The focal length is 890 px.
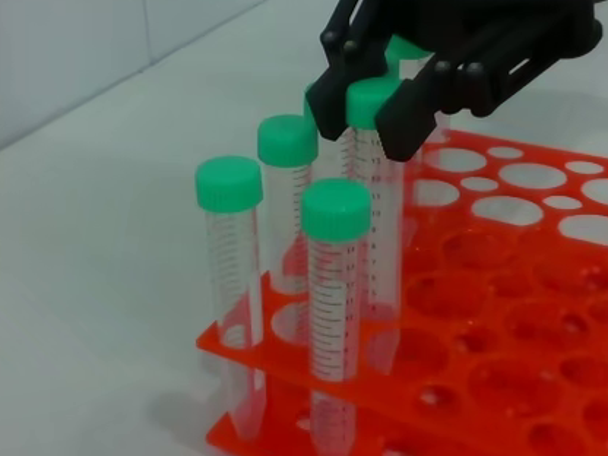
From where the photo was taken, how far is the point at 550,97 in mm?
605

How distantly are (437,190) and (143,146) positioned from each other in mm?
221

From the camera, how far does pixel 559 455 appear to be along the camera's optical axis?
0.832ft

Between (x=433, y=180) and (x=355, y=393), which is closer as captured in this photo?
(x=355, y=393)

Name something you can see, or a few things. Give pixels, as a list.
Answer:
- test tube [376, 187]

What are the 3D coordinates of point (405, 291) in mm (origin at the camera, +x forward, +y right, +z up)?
(322, 36, -23)

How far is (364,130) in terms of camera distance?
0.995 ft

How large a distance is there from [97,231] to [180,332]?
10.1 centimetres

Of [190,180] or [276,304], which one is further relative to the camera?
[190,180]

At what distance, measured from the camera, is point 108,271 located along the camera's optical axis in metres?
0.422

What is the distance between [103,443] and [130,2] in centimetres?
39.6

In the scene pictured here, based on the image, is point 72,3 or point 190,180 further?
point 72,3

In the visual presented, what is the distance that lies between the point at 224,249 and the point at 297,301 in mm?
49

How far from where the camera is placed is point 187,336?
37.8 cm

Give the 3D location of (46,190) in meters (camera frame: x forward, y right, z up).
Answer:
(0.493, -0.145, 0.021)

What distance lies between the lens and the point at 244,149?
0.540 meters

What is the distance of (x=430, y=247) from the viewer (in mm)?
349

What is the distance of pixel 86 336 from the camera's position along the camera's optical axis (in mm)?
377
